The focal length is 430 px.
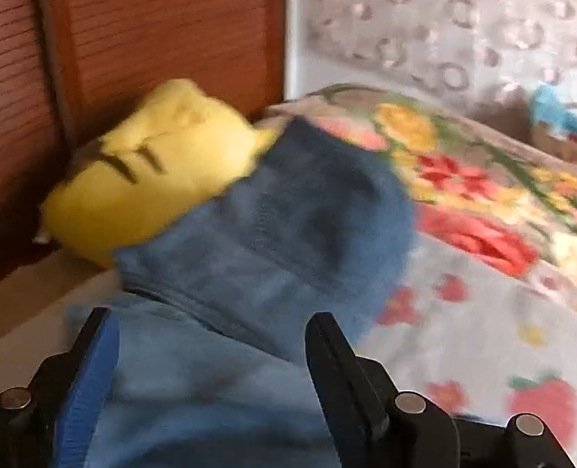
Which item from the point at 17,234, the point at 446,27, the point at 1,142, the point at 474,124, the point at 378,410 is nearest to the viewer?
the point at 378,410

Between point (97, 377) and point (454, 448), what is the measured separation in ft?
0.274

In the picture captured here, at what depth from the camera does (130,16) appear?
0.723m

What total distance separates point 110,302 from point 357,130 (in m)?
0.984

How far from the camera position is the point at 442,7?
164.1 cm

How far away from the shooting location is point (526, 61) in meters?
1.568

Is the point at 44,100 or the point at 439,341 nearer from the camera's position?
the point at 439,341

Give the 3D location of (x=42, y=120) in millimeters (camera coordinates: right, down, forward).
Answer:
(-462, -216, 691)

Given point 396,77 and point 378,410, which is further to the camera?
point 396,77

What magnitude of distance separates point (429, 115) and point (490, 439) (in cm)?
133.7

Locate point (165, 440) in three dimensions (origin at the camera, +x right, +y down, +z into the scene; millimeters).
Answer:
(-61, 113, 203)

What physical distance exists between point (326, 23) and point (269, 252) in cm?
198.1

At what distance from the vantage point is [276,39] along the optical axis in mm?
1176

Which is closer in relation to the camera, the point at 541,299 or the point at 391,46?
the point at 541,299

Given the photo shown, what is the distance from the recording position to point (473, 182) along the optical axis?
104.8 centimetres

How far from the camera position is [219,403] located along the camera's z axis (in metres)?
0.222

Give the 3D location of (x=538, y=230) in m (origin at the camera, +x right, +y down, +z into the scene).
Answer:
(0.614, 0.001, 0.909)

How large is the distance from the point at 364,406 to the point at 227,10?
41.84 inches

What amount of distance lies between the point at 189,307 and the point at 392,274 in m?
0.176

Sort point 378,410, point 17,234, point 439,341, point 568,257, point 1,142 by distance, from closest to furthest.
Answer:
point 378,410 < point 439,341 < point 1,142 < point 17,234 < point 568,257

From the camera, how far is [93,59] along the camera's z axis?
694mm

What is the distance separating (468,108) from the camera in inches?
72.62

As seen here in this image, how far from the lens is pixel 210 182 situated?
682mm
